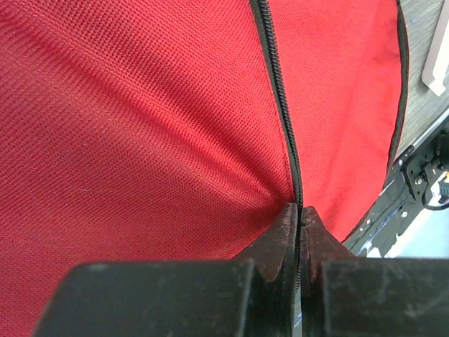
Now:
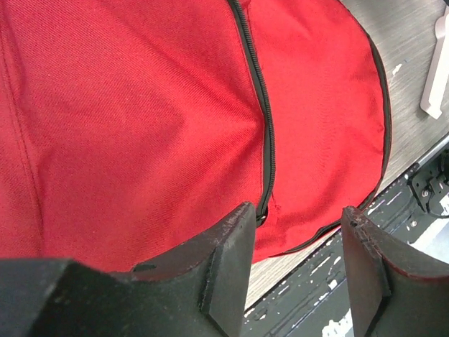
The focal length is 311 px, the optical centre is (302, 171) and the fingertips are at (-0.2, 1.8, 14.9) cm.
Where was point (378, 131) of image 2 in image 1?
[387, 132]
